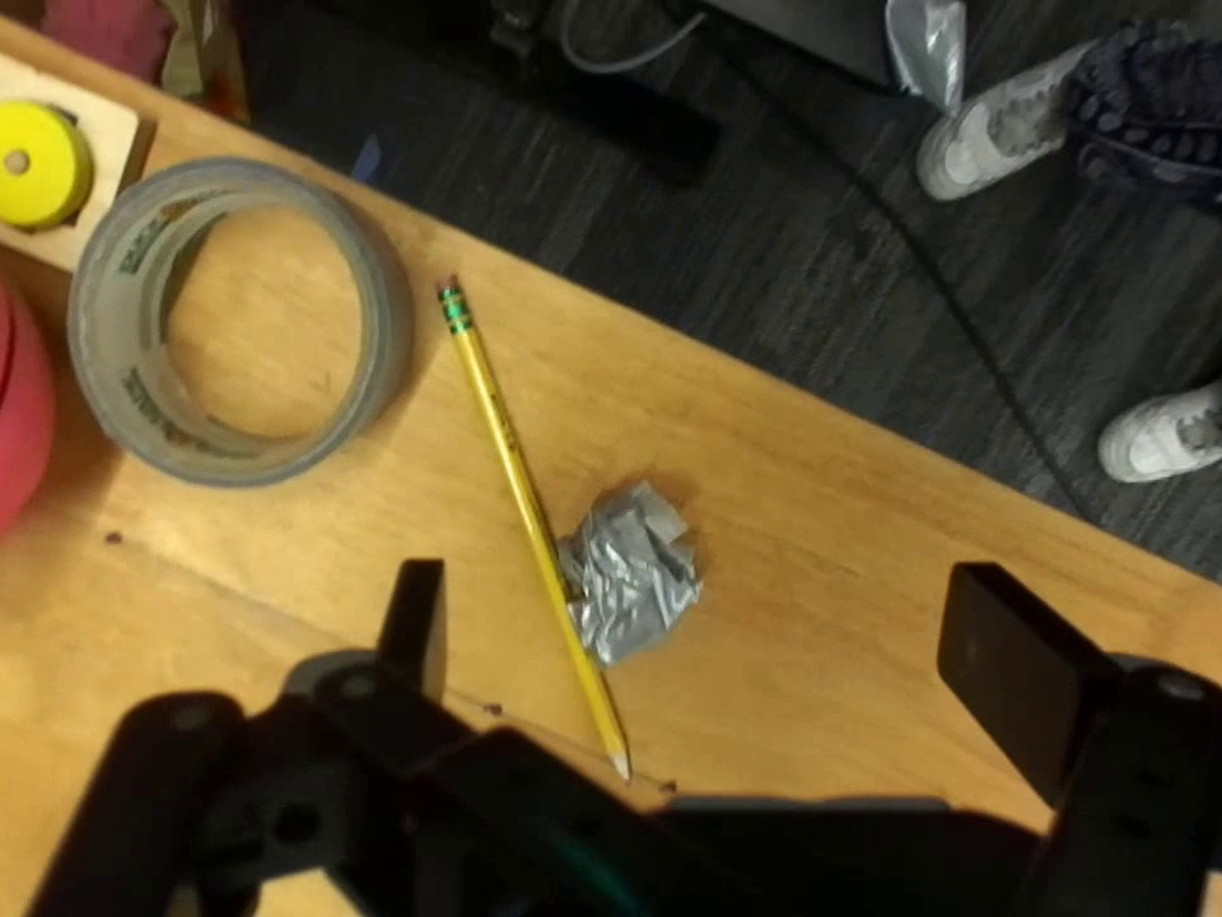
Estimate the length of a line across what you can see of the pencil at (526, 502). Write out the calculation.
Actual size ≈ 18.2 cm
Endpoints: (445, 281), (629, 780)
Size in the image = sqrt((629 - 445)^2 + (780 - 281)^2) = 532 px
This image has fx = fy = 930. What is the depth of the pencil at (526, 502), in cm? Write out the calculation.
Distance from the camera = focal length * actual size / size in the image = 930 * 18.2 / 532 = 31.8 cm
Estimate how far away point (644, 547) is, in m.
0.292
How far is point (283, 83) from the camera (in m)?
1.134
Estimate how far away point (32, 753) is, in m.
0.337
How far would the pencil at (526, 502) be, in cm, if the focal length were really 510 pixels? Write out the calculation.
Distance from the camera = focal length * actual size / size in the image = 510 * 18.2 / 532 = 17.4 cm
